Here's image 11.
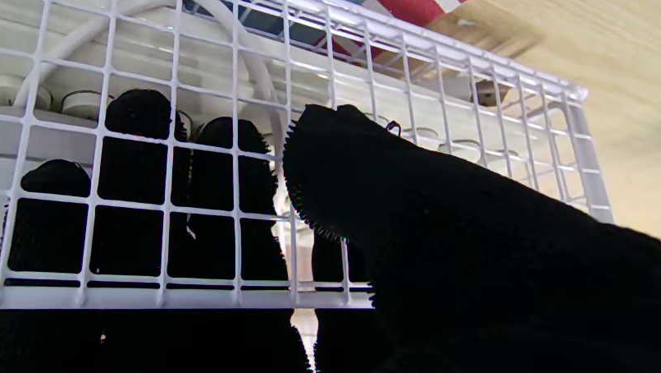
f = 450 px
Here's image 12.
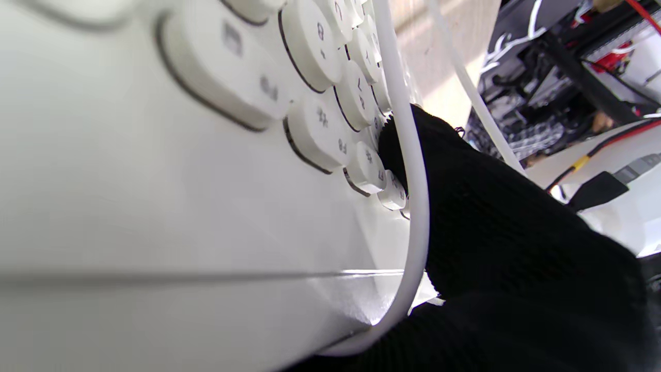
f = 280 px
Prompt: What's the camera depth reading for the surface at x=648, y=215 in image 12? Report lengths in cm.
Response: 21.3 centimetres.

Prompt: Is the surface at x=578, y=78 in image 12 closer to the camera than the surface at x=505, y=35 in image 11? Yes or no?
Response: No.

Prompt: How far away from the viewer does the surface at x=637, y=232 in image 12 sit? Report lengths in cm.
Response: 22.0 centimetres.

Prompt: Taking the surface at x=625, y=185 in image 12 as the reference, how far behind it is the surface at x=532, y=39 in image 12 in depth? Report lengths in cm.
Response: 44.8 centimetres.

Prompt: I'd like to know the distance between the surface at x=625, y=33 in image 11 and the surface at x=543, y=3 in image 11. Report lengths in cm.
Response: 4.7 centimetres.

